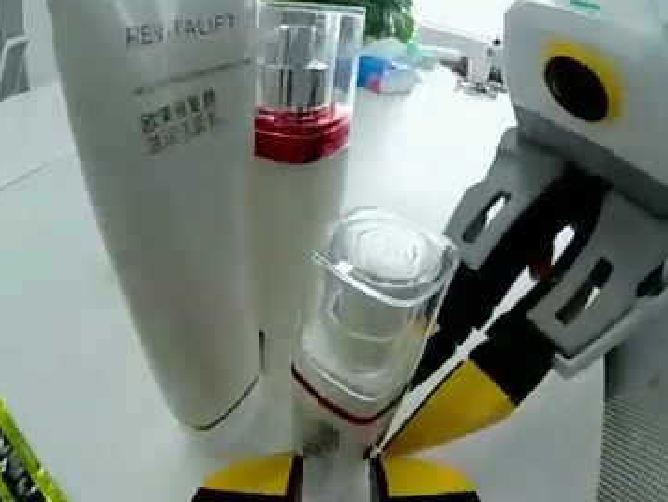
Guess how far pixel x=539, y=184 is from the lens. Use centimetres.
13.1 centimetres
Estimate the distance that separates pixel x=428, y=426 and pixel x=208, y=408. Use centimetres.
7.7 centimetres
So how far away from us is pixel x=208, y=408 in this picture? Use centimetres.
12.6 centimetres
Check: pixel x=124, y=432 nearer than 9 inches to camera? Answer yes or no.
Yes
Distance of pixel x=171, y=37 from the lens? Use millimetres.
65 millimetres
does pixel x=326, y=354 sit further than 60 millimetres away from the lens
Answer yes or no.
Yes
